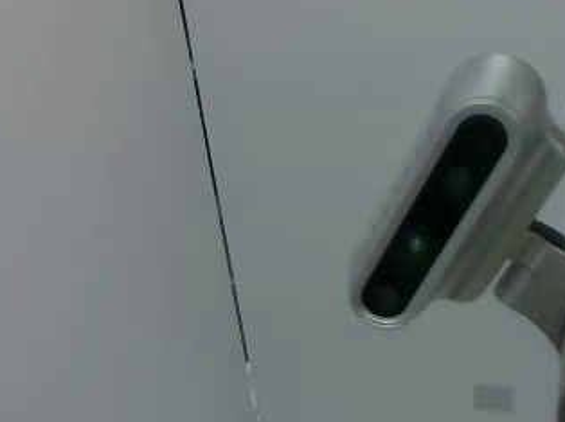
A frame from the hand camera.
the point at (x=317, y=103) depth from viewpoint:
93 centimeters
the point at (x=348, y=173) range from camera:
92 centimeters
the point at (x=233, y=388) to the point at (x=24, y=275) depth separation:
24 centimeters
